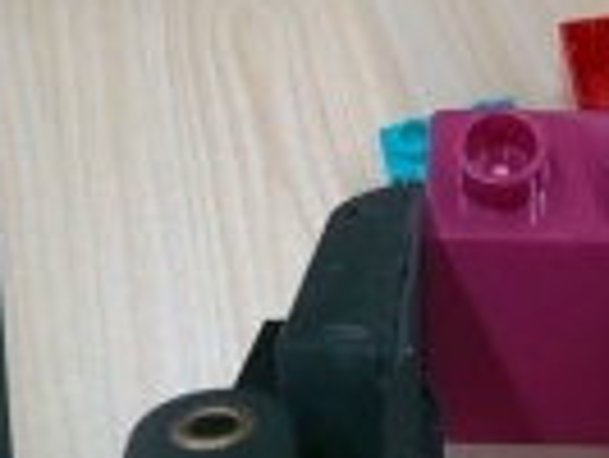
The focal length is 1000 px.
Input: please estimate depth for point x=501, y=235
Give it in inches.
Output: 3.7 inches.
Input: please estimate depth for point x=254, y=240
Give it in inches.
Output: 9.4 inches.
Input: please estimate depth for point x=235, y=6
Give it in inches.
Output: 11.1 inches.
Input: please estimate depth for point x=34, y=240
Give it in inches.
Output: 9.9 inches.
